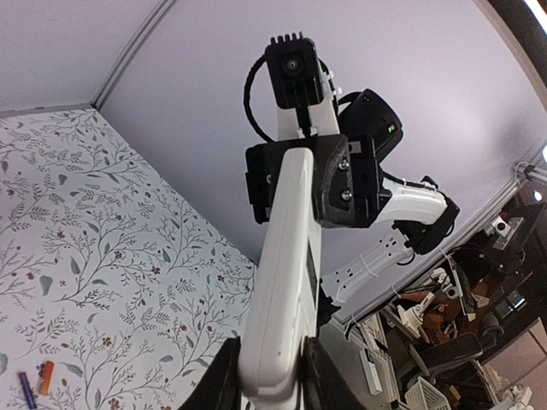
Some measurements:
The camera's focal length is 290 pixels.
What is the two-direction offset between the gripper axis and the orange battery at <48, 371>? It's 25 centimetres to the left and 18 centimetres down.
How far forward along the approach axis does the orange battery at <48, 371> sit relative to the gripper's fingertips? Around 6 centimetres to go.
